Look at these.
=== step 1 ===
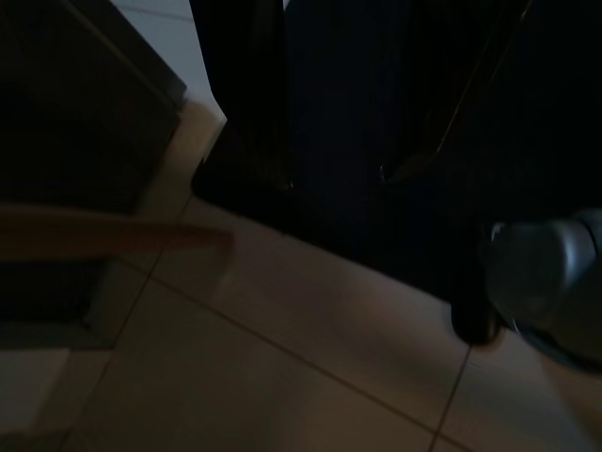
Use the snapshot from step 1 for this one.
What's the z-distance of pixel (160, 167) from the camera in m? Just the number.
0.807

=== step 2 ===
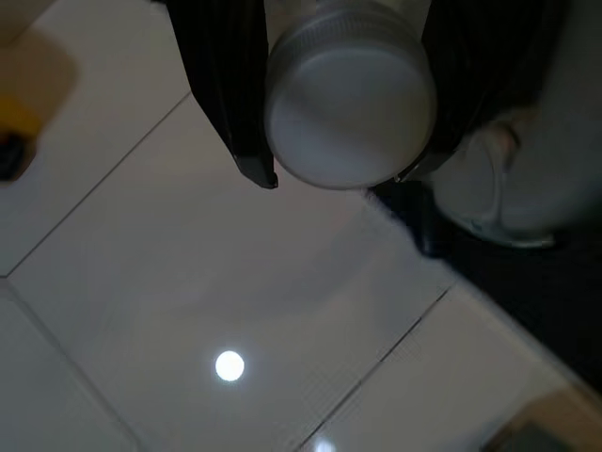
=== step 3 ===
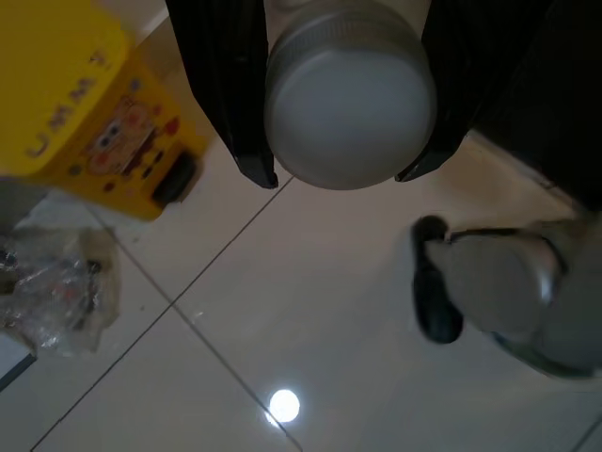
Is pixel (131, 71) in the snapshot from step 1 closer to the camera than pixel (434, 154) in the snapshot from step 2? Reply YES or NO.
NO

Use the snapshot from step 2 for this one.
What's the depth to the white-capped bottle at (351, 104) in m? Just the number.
0.074

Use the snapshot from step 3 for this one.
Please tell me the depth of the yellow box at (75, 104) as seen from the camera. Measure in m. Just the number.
0.446

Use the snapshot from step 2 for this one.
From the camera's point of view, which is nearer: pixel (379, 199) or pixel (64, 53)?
pixel (379, 199)

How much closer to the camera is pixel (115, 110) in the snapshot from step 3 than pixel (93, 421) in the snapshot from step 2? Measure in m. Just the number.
0.124

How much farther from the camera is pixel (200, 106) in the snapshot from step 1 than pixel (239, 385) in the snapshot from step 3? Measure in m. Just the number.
0.248

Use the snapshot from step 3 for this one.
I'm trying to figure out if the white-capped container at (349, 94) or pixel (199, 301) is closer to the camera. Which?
white-capped container at (349, 94)

